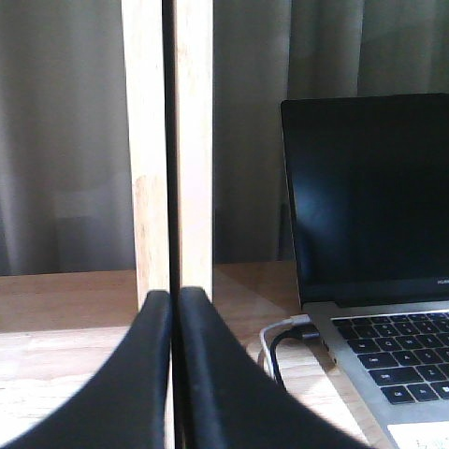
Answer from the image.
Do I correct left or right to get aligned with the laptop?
right
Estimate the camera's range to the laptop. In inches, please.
18.5
